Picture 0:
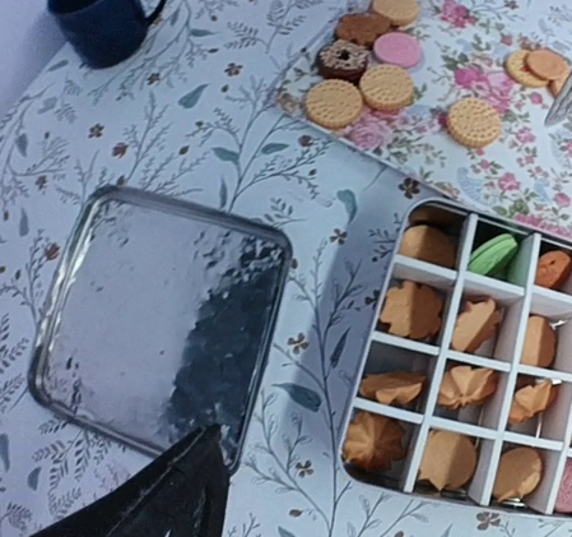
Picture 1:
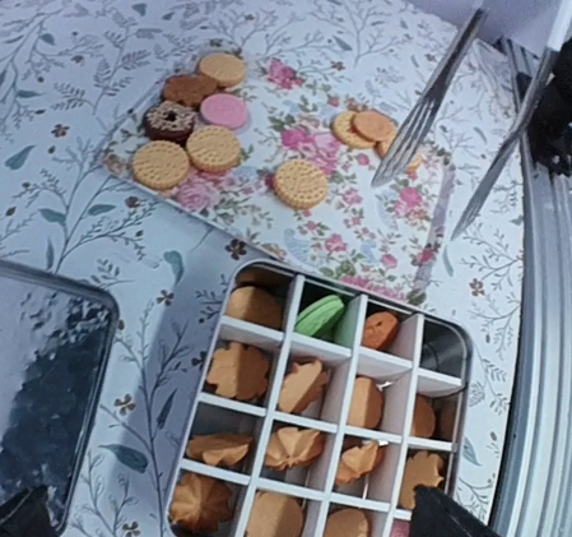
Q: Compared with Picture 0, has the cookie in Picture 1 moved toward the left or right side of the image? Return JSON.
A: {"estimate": "left"}
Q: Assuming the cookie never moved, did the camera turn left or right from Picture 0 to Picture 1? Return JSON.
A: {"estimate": "right"}
